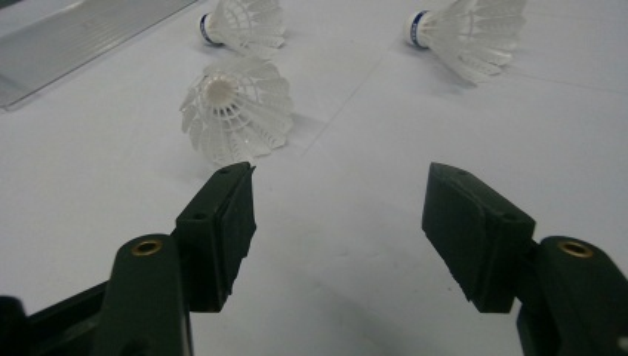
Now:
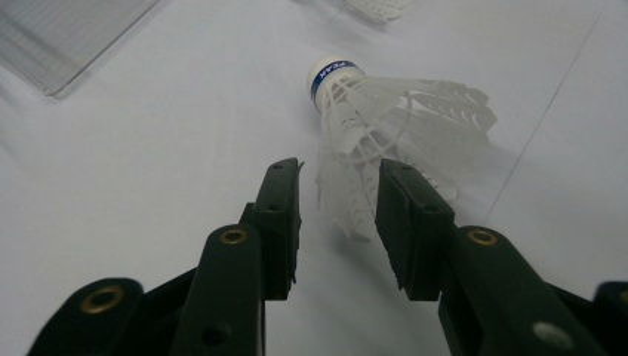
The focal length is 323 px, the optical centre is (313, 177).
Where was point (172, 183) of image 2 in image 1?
[94, 154]
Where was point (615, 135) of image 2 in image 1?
[380, 111]
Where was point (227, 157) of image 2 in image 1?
[139, 137]
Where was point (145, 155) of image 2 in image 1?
[76, 139]
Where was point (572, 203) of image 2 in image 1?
[353, 143]
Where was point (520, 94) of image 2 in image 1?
[333, 94]
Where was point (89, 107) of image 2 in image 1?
[35, 115]
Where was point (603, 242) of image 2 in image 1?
[366, 160]
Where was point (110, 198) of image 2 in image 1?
[41, 166]
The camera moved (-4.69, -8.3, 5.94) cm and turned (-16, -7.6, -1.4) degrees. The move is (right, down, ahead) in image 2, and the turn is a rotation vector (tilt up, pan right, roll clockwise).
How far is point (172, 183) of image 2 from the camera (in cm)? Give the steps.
Same point in image 1: (94, 154)
Lens distortion: small
Corrected for the turn = (94, 154) rotated by (16, 7.6, 1.4) degrees = (143, 60)
Parallax in y = 60 − 183 = -123 px
Pixels from centre = 60 − 177 = -117 px
Depth = (focal length × move down − pixels from centre × move ahead) ÷ parallax = (323 × (-8.3) − (-117) × 5.94) ÷ (-123) = (-2680.9 − (-694.98)) ÷ (-123) = -1985.92 ÷ (-123) = 16.1 cm
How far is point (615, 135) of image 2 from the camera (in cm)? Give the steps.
Same point in image 1: (380, 111)
Lens distortion: small
Corrected for the turn = (380, 111) rotated by (16, 7.6, 1.4) degrees = (440, 6)
Parallax in x = 440 − 615 = -175 px
Pixels from centre = 440 − 313 = 127 px
Depth = (focal length × move right − pixels from centre × move ahead) ÷ parallax = (323 × (-4.69) − 127 × 5.94) ÷ (-175) = (-1514.87 − 754.38) ÷ (-175) = -2269.25 ÷ (-175) = 13.0 cm
